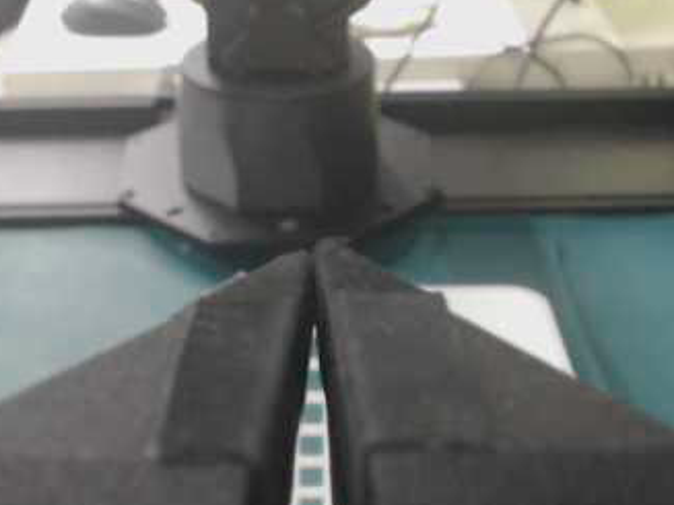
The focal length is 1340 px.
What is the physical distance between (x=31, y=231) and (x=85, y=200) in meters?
0.048

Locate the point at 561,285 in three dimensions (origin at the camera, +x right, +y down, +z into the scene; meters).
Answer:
(0.122, 0.018, 0.737)

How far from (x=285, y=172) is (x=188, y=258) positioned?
75 millimetres

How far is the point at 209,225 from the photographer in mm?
751

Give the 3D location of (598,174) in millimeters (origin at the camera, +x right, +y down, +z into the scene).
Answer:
(166, -50, 861)

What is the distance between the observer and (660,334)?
2.293ft

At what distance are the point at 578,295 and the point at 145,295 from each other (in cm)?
23.3

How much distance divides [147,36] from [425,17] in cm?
27.2

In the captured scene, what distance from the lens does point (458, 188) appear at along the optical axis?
838mm

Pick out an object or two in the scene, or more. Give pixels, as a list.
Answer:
- basket [512,312]

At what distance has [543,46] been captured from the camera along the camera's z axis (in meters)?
1.269

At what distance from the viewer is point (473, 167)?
866mm

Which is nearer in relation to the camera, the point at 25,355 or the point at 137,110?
the point at 25,355

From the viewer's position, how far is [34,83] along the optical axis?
1191 millimetres

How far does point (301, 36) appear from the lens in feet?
2.306

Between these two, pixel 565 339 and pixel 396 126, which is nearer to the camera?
pixel 565 339

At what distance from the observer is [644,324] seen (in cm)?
70.6
